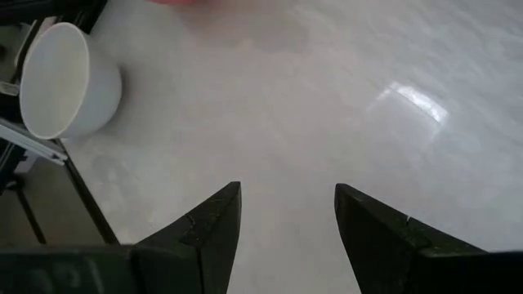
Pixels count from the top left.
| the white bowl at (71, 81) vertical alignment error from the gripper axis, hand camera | up 14 mm |
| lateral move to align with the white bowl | left 298 mm |
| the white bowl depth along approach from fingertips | 302 mm |
